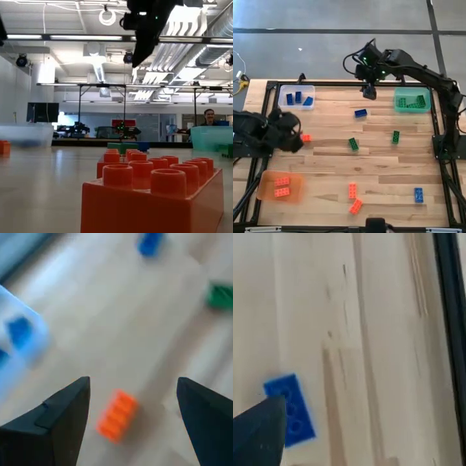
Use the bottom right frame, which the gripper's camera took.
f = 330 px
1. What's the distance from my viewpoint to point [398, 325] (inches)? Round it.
approx. 14 in
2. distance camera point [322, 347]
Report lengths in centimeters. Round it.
approx. 35 cm
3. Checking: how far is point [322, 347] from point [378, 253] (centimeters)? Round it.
approx. 12 cm
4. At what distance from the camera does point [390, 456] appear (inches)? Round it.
approx. 14 in
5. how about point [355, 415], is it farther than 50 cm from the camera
no
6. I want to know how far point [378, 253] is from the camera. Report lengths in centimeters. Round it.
approx. 37 cm
